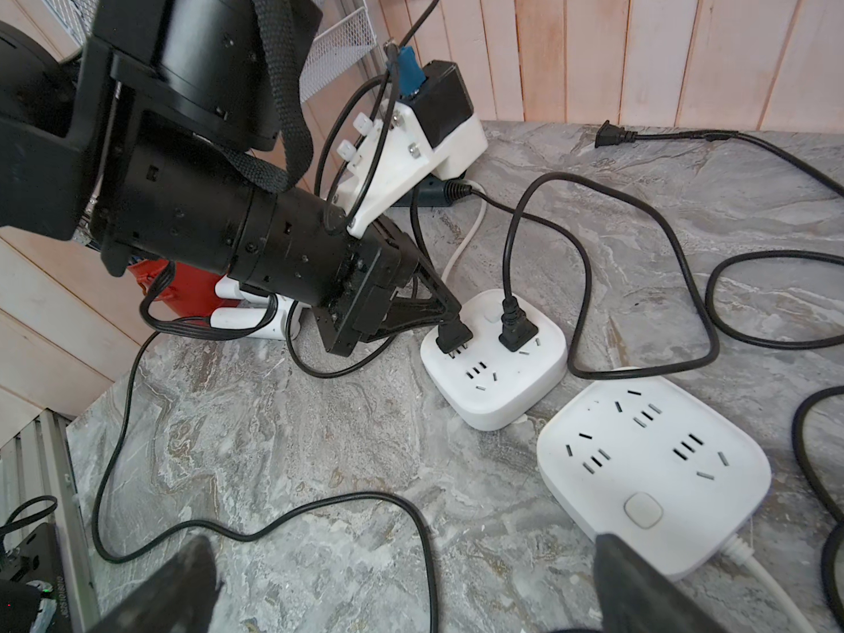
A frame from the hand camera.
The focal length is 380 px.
Which side of the black plug at (519,330), left or right in the camera view, faces away from the white square power strip at (653,471)? -> Left
If the white square power strip at (653,471) were shoved sideways into the black plug at (519,330), which side of the white square power strip at (653,471) would take the hit, right or left, as the camera sees it? -> Left
